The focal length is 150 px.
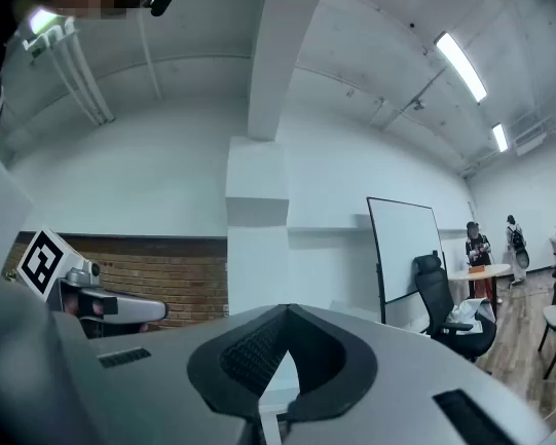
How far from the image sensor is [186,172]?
45.60 inches

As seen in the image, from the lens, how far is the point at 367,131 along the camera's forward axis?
186.2 centimetres

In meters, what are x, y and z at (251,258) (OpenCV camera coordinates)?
(-0.178, 0.237, 1.009)

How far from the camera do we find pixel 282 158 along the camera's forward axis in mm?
1120

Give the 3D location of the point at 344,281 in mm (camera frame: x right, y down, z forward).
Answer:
(592, 527, 1259)

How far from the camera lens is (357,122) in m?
1.87

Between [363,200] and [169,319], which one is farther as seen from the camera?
[363,200]

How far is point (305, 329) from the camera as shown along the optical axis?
0.278ft

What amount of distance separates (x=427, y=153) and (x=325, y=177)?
2931 millimetres

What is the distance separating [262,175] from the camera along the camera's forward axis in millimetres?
1040

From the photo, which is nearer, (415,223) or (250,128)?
(250,128)

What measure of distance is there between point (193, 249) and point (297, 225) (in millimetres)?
824

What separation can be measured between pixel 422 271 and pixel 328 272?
34.45 inches

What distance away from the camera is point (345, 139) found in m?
1.66

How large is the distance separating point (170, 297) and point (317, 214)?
1322 millimetres

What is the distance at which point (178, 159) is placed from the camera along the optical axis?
117.5cm

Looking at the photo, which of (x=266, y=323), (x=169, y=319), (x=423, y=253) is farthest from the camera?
(x=423, y=253)

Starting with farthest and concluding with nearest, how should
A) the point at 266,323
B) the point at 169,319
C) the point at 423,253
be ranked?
the point at 423,253
the point at 169,319
the point at 266,323

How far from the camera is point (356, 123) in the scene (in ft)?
6.07

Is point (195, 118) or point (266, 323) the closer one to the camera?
point (266, 323)

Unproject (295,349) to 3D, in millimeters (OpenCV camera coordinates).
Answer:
(11, 89, 90)

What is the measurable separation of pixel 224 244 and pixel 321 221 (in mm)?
789

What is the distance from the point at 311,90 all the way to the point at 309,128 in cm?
56.0
